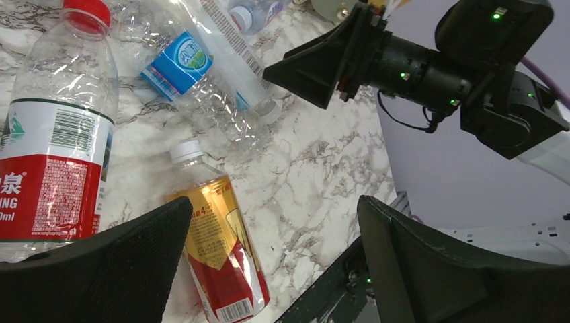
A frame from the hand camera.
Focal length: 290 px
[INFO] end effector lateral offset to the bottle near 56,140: Left: 14.3 cm
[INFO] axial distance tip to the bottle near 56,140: 5.2 cm
